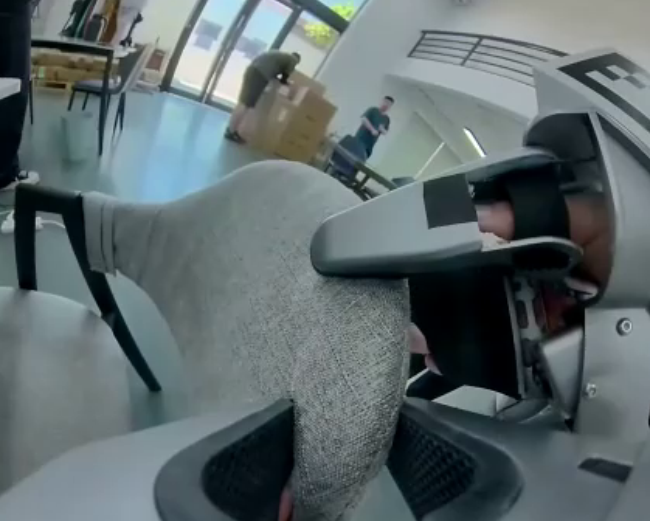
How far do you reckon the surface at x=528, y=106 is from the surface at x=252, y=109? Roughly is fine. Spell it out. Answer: three hundred sixty-one centimetres
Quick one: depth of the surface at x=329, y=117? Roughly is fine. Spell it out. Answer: three hundred forty-six centimetres
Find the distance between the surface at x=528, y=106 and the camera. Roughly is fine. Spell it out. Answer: two hundred ten centimetres
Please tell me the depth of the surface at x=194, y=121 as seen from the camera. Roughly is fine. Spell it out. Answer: two hundred eighty-six centimetres
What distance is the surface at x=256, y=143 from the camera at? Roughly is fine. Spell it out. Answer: three hundred twenty-two centimetres
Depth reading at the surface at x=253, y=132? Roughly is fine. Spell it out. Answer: three hundred nine centimetres
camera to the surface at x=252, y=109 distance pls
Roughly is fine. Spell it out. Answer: two hundred eighty-eight centimetres
